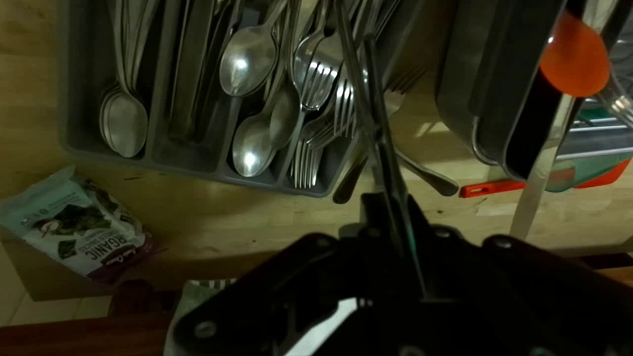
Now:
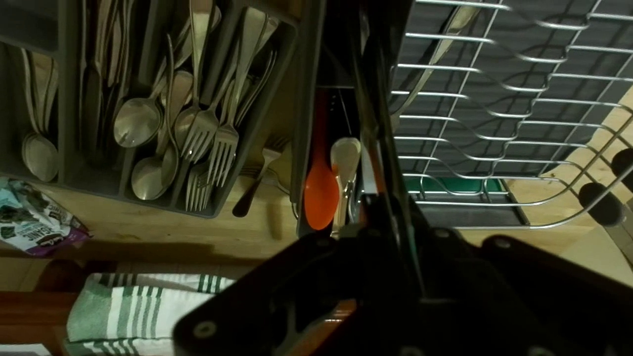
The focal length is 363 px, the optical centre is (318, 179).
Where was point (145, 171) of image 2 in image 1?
[249, 133]
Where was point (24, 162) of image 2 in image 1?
[102, 134]
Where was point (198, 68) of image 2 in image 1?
out of view
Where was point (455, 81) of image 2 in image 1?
out of view
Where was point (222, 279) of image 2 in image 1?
hidden
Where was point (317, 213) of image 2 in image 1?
[575, 81]
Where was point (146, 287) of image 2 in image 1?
hidden
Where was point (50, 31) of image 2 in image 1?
out of view
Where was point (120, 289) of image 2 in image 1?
hidden
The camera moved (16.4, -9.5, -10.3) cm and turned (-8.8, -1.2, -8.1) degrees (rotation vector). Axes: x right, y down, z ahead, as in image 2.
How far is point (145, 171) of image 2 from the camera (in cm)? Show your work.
Match in image 1: (249, 133)
Lens distortion: small
Without the rotation = (249, 133) rotated by (8.8, 1.2, 8.1) degrees = (266, 66)
Disparity in x = 266 - 145 = 121 px
Pixels from centre = 266 - 318 = -52 px
Depth = (focal length * move right - pixels from centre * move ahead) / disparity = (363 * 16.4 - (-52) * (-10.3)) / 121 = (5953.2 - 535.6) / 121 = 5417.6 / 121 = 44.8 cm
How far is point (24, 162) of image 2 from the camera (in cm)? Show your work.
Match in image 1: (102, 134)
Lens distortion: small
Without the rotation = (102, 134) rotated by (8.8, 1.2, 8.1) degrees = (117, 46)
Disparity in y = 46 - 162 = -116 px
Pixels from centre = 46 - 179 = -133 px
Depth = (focal length * move down - pixels from centre * move ahead) / disparity = (363 * (-9.5) - (-133) * (-10.3)) / (-116) = (-3448.5 - 1369.9) / (-116) = -4818.4 / (-116) = 41.5 cm
